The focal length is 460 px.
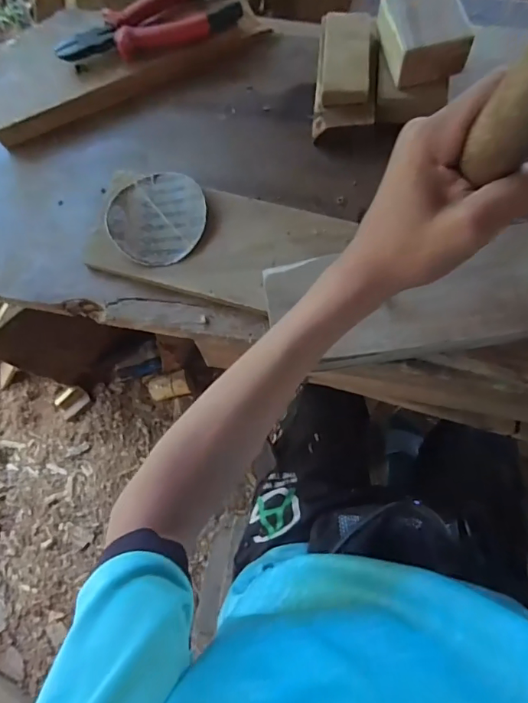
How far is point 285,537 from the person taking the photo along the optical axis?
48.2cm

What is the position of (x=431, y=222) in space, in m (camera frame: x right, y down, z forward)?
(0.076, -0.058, 0.205)

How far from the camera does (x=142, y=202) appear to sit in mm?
429

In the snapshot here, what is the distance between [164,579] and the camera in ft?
0.792

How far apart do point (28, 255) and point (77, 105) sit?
167mm

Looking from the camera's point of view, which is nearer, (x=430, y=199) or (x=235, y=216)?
(x=430, y=199)

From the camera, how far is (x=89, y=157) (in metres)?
0.478

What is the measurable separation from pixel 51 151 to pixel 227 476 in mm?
399

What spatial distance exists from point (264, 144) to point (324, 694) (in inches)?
17.24

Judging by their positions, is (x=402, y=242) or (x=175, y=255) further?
(x=175, y=255)

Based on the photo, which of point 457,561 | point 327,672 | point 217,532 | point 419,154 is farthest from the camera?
point 217,532

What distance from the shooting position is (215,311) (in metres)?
0.412

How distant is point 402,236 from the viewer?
21.6 centimetres

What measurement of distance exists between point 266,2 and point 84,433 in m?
1.008

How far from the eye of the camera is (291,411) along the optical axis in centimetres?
62.1

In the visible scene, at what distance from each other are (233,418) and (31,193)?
352 millimetres

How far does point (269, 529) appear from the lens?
50.2cm

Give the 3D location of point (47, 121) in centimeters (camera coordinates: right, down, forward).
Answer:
(-22.1, -23.5, 47.3)

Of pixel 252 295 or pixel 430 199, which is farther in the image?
pixel 252 295

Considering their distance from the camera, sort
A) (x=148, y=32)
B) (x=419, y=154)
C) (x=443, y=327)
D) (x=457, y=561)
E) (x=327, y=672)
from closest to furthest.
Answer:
(x=419, y=154), (x=327, y=672), (x=443, y=327), (x=457, y=561), (x=148, y=32)

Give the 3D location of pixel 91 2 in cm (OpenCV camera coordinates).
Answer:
(-21.1, -42.8, 56.6)

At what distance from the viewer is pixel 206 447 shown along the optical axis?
26.0cm
